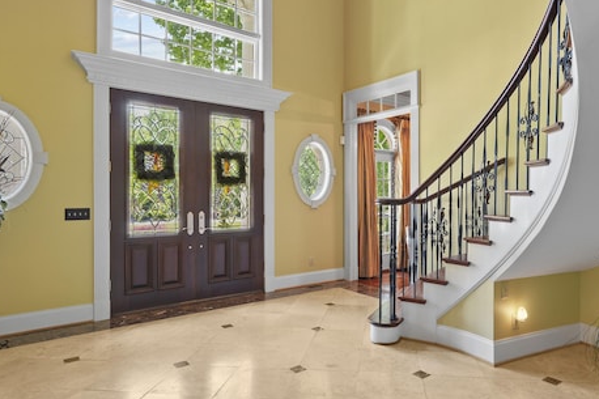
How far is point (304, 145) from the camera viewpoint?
611 cm

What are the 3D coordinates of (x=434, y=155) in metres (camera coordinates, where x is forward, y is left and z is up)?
(5.01, -1.73, 0.57)

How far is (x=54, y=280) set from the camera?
449cm

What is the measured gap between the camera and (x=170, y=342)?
397cm

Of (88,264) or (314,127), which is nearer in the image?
(88,264)

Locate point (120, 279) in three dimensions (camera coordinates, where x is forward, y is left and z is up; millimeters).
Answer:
(4846, 1996, -906)

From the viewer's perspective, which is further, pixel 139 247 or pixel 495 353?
pixel 139 247

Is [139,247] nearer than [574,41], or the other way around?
[574,41]

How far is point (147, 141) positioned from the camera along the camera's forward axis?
5011 millimetres

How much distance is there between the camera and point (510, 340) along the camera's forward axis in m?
3.24

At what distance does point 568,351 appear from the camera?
341cm

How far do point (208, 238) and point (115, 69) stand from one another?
2.22 m

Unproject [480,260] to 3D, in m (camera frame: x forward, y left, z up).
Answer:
(3.18, -1.49, -0.50)

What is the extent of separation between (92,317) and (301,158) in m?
3.30

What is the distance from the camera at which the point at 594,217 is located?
8.34 ft

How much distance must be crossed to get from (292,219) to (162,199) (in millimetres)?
1832

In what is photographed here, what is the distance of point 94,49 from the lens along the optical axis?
466 cm

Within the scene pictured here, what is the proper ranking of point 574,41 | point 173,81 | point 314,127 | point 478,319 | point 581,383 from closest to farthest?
point 574,41
point 581,383
point 478,319
point 173,81
point 314,127

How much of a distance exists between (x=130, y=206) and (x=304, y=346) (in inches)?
103

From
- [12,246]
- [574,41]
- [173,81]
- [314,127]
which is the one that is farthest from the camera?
[314,127]

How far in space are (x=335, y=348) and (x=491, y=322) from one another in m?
1.38

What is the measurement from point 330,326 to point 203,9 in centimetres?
428

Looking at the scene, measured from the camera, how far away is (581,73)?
1.84 metres
